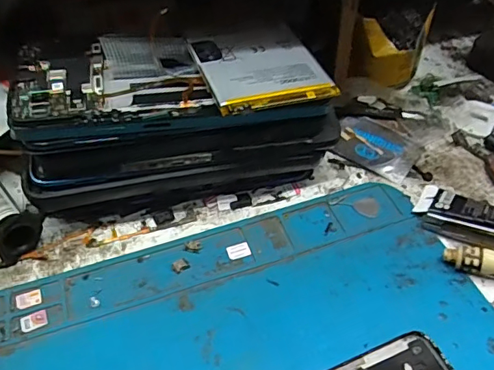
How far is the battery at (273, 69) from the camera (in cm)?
25.5
